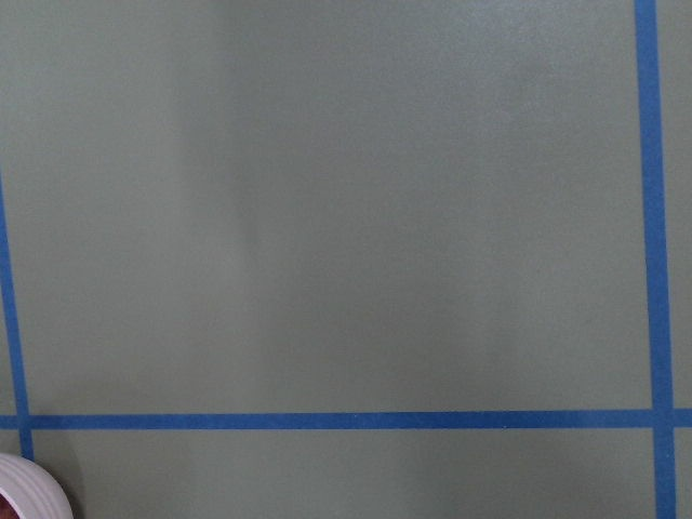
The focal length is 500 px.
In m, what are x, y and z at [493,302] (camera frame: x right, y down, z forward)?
(0.081, 0.024, 0.274)

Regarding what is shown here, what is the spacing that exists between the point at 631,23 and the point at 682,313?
151 millimetres

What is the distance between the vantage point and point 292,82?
0.947 ft

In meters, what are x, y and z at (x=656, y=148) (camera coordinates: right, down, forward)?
(0.159, -0.056, 0.255)

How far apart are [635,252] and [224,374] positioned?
0.242m

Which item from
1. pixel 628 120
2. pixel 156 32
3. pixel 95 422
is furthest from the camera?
pixel 95 422

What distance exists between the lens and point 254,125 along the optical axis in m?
0.294

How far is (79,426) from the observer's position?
32.9 centimetres

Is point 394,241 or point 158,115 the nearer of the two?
point 394,241

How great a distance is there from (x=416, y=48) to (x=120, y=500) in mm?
336

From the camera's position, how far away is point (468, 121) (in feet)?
0.890

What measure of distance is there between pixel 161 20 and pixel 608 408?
339mm

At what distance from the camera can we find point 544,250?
0.268m

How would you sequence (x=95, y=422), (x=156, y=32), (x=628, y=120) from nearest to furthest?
(x=628, y=120) < (x=156, y=32) < (x=95, y=422)

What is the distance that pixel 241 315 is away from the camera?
11.92 inches

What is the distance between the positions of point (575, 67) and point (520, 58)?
0.028 metres

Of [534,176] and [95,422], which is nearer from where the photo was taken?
[534,176]

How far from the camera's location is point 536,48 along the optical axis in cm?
26.3

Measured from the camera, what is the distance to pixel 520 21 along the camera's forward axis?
264 mm

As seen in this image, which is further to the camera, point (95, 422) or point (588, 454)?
point (95, 422)

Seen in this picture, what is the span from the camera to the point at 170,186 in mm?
307

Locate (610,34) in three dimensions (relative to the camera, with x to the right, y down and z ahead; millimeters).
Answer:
(136, -115, 256)

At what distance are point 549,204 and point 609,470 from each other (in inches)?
5.78
